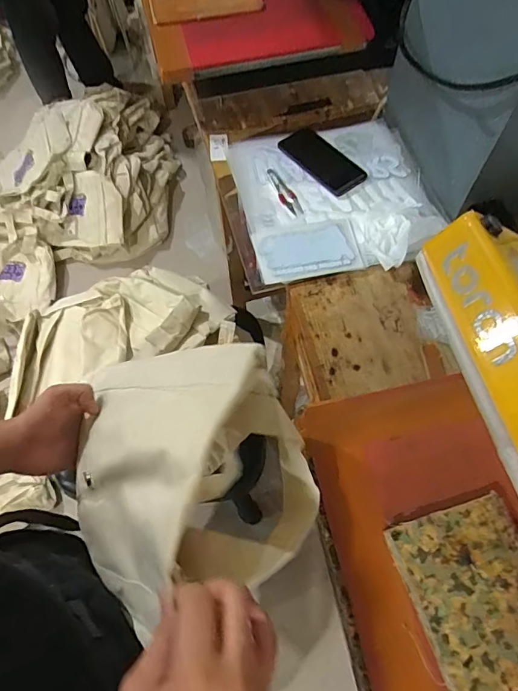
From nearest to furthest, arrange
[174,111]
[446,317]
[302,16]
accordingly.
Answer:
1. [446,317]
2. [302,16]
3. [174,111]

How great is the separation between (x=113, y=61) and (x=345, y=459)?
2.31 meters

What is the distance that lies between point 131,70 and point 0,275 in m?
1.25

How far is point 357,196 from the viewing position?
77.7 cm

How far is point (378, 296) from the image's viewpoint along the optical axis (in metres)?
0.70

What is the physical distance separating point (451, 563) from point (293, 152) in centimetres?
69.7

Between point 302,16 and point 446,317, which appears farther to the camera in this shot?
point 302,16

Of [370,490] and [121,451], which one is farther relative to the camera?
[370,490]

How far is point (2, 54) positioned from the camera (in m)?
2.03

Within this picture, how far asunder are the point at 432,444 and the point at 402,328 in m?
0.26

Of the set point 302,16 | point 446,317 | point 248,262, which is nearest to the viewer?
point 446,317

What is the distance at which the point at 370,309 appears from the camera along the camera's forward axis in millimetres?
693

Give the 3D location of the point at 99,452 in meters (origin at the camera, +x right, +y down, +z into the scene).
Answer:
(-0.149, 0.100, 0.436)

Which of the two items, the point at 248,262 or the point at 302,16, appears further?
the point at 302,16

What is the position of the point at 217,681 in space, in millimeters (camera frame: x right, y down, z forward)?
(-22, 177, 245)

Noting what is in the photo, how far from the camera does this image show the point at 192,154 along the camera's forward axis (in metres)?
1.90

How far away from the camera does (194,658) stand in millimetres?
248

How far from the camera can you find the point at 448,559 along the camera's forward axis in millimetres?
399

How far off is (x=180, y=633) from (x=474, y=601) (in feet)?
0.86

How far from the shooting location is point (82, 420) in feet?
1.56

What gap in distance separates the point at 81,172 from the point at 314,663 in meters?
1.64

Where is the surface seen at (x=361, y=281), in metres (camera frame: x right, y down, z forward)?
(0.157, -0.098, 0.712)

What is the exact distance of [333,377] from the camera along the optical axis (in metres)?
0.65
